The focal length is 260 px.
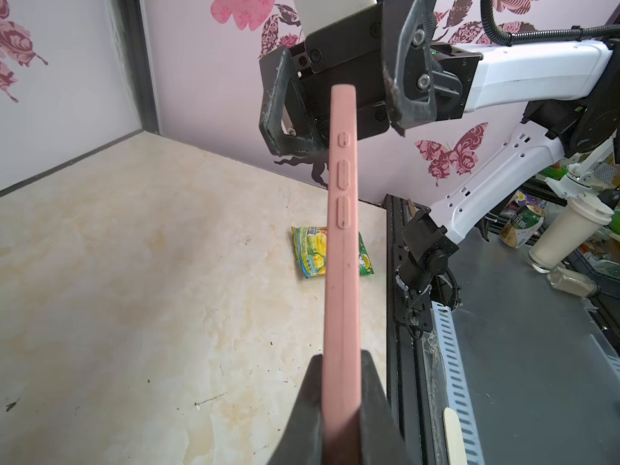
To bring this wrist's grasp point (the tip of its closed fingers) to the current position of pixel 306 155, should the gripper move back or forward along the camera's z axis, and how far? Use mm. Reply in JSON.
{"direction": "forward", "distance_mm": 68}

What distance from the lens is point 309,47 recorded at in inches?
6.27

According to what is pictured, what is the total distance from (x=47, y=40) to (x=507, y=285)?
107.8cm

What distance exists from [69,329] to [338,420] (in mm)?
440

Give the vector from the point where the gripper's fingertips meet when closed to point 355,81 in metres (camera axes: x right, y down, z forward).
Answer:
(0.021, -0.141, 0.071)

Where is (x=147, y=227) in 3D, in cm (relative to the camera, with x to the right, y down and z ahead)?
(-29.4, -1.0, 51.2)

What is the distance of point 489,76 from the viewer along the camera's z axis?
239mm

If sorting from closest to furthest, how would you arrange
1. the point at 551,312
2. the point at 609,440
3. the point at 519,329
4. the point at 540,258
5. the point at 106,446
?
the point at 106,446 → the point at 609,440 → the point at 519,329 → the point at 551,312 → the point at 540,258

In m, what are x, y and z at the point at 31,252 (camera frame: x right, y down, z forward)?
(-0.412, 0.026, 0.439)

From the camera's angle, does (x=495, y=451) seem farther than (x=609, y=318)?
No

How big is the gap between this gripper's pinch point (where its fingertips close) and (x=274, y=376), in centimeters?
30.2

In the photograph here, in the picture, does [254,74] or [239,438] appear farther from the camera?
[254,74]

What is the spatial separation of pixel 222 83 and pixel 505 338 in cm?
84.9

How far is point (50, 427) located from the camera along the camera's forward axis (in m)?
0.303

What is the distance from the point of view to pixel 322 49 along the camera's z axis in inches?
6.22

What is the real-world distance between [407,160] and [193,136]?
636 millimetres

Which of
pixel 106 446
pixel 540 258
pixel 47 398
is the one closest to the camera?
pixel 106 446

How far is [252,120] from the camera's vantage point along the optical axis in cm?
73.4

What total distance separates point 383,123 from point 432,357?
0.385 metres

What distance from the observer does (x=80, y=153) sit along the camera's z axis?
656 mm

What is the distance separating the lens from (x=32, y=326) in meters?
0.367

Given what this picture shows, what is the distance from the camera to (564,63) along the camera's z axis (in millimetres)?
244

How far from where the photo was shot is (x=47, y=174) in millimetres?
585

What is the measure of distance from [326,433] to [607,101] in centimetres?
44.2

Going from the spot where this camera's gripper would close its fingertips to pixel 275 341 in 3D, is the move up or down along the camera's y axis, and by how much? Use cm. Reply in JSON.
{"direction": "down", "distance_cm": 10.2}

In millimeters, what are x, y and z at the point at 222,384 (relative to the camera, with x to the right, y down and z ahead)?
(-107, 178, 348)

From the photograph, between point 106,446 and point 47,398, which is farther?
point 47,398
